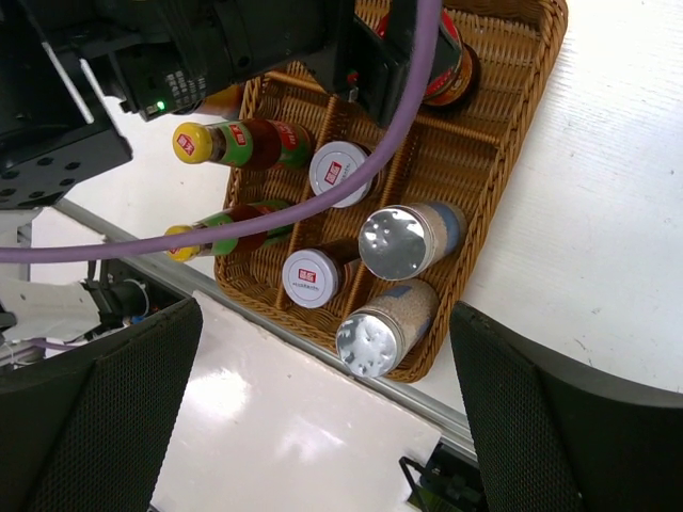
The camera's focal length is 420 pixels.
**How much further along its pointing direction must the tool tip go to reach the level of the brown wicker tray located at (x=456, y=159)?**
27.9 cm

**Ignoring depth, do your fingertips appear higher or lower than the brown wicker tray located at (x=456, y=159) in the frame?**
lower

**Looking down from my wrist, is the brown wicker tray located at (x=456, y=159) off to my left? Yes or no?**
no

